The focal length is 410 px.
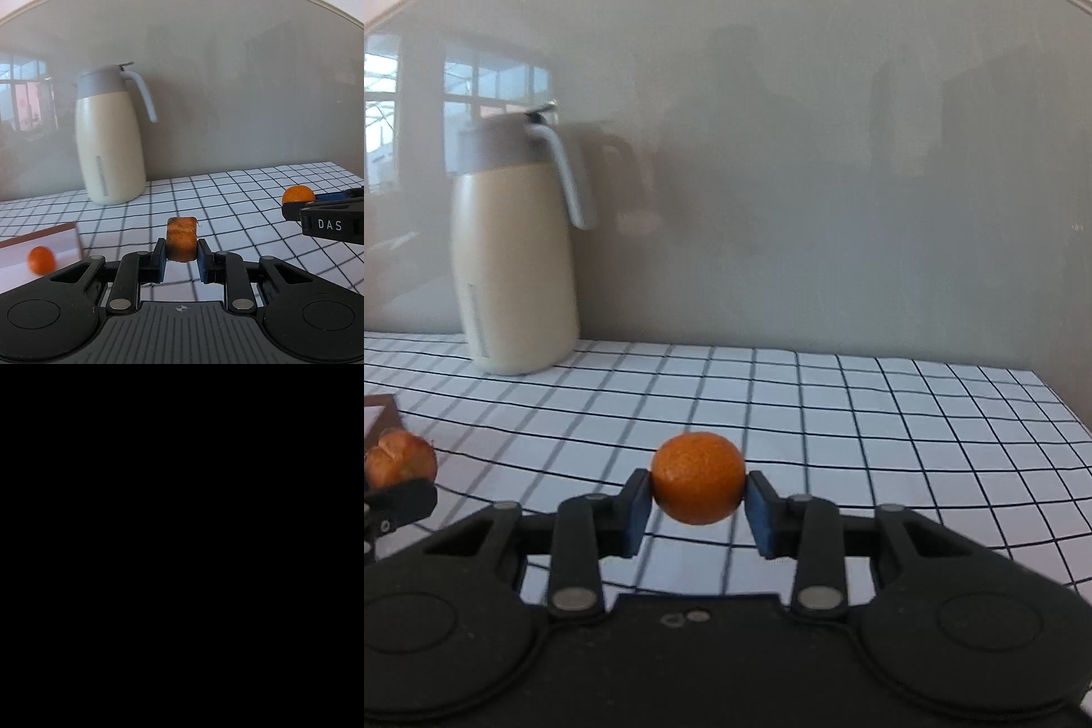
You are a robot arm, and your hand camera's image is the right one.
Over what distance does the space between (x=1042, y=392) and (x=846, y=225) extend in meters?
0.313

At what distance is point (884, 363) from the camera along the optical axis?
1.491 feet

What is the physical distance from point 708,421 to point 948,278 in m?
0.320

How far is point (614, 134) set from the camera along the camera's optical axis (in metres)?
0.399

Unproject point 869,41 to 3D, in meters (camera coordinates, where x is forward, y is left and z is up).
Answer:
(0.328, -0.157, 0.345)

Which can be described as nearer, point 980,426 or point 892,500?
point 892,500

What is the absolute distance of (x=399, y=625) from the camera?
0.036 m

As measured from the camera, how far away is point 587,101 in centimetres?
38.4

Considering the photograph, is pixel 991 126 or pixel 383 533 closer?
pixel 383 533

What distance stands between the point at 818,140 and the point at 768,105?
0.063 metres

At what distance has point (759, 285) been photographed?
1.508ft

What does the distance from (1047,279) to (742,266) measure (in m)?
0.394

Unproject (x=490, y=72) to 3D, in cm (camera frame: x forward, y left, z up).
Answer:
(36.5, 28.8, 37.3)

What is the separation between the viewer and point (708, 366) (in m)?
0.434

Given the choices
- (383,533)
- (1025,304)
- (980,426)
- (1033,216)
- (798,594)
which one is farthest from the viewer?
(1025,304)

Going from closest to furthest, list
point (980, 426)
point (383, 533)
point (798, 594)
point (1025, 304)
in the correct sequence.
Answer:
point (798, 594) → point (383, 533) → point (980, 426) → point (1025, 304)

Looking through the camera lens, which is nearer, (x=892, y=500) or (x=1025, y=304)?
(x=892, y=500)

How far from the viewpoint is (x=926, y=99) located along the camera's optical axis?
1.145 ft

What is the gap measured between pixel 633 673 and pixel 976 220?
1.662 ft

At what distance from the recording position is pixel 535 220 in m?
0.356

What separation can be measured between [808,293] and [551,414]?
0.297m

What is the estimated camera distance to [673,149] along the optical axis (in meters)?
0.403

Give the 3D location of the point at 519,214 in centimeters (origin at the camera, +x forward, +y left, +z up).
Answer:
(34.4, 19.5, 14.5)
